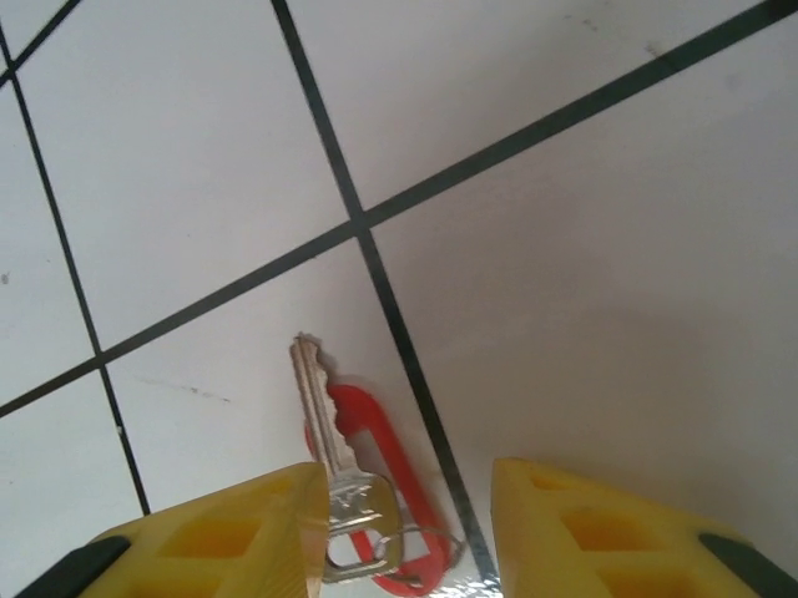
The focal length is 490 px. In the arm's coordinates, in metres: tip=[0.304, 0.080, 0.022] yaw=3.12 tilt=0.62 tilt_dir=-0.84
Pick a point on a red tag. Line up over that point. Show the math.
Red tag: at (374, 430)
Going straight down, the gripper lands at: (435, 464)
Offset right in the image ~ -0.013 m
Offset up in the image ~ 0.007 m
Image right, in the arm's axes = (cos(yaw), sin(yaw)) = (cos(3.12), sin(3.12)) = (-1.000, 0.022)
Image up, in the arm's axes = (-sin(yaw), cos(yaw)) = (-0.022, -1.000)
Move = offset right * image right + offset up * image up = -0.013 * (-1.000, 0.022) + 0.007 * (-0.022, -1.000) = (0.013, -0.007) m
Goal = tip + move = (0.304, 0.080) + (0.013, -0.007) = (0.317, 0.073) m
Distance to move = sqrt(0.013**2 + (-0.007)**2) = 0.015 m
Lined up before moving (within 0.02 m)? 0.015 < 0.02, so yes
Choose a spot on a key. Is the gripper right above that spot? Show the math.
Key: at (327, 430)
Going straight down, the gripper lands at: (435, 464)
Offset right in the image ~ -0.026 m
Offset up in the image ~ 0.004 m
Image right, in the arm's axes = (cos(yaw), sin(yaw)) = (cos(3.12), sin(3.12)) = (-1.000, 0.022)
Image up, in the arm's axes = (-sin(yaw), cos(yaw)) = (-0.022, -1.000)
Move = offset right * image right + offset up * image up = -0.026 * (-1.000, 0.022) + 0.004 * (-0.022, -1.000) = (0.026, -0.005) m
Goal = tip + move = (0.304, 0.080) + (0.026, -0.005) = (0.330, 0.075) m
Distance to move = sqrt(0.026**2 + (-0.005)**2) = 0.026 m
Lined up (within 0.02 m)? 0.026 >= 0.02, so no
